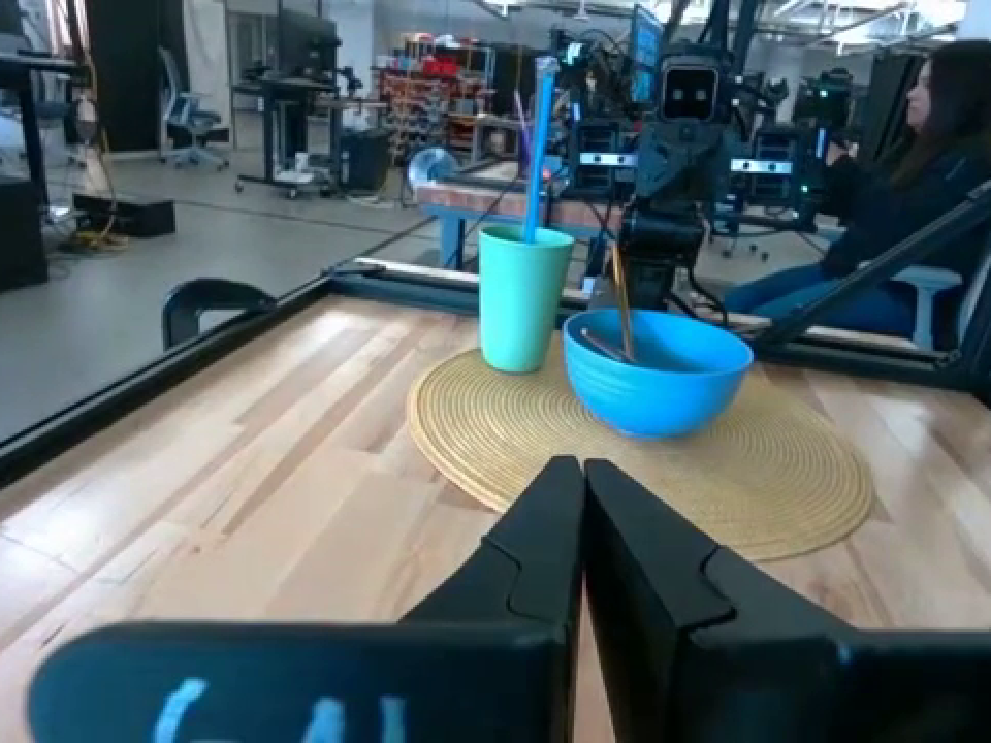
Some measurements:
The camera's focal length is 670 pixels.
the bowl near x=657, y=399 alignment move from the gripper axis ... right by 0.078 m, down by 0.120 m
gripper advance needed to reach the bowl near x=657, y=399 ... 0.342 m
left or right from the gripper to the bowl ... right
